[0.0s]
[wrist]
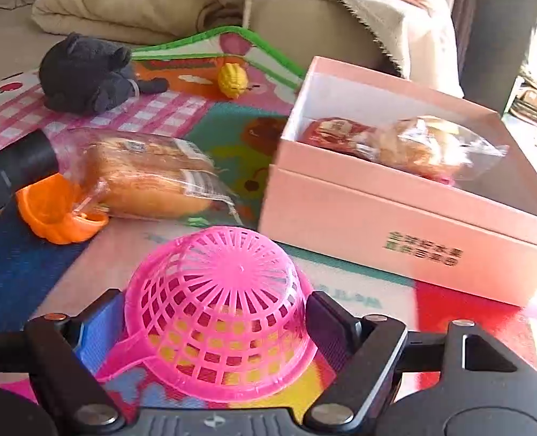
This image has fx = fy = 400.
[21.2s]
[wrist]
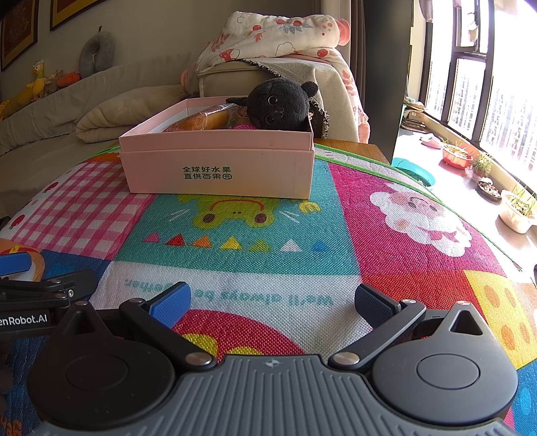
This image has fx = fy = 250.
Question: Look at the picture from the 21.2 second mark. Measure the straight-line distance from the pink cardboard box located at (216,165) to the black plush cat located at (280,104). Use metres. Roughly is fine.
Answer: 0.09 meters

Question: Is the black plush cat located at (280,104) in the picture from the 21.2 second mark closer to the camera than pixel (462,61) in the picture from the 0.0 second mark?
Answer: Yes

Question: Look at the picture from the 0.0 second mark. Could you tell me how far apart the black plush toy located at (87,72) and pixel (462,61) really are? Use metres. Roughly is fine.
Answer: 0.84 meters

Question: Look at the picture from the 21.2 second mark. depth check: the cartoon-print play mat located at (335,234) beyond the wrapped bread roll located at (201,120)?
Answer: No

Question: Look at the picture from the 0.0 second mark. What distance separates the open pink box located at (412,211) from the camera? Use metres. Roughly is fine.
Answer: 0.21 meters

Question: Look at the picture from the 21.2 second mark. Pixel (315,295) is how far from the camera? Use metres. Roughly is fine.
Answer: 0.15 meters

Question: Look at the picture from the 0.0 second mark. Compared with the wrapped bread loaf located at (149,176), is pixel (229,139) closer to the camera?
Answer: No

